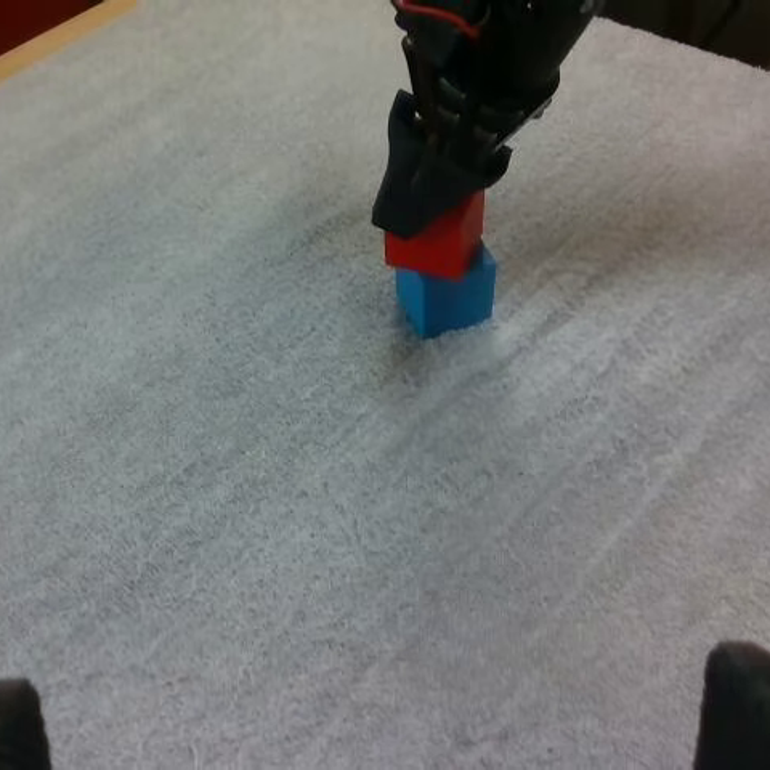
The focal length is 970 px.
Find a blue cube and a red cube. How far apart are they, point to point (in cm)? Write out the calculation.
Blue cube: at (446, 299), depth ≈ 44.3 cm
Red cube: at (438, 241), depth ≈ 41.6 cm
Difference across the image ≈ 2.3 cm
Depth difference = 44.3 - 41.6 = 2.7 cm
Total distance = √(difference across the image² + depth difference²) = √(2.3² + 2.7²) = 3.5 cm
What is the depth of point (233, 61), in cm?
61.9
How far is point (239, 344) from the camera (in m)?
0.468
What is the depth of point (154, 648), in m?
0.370
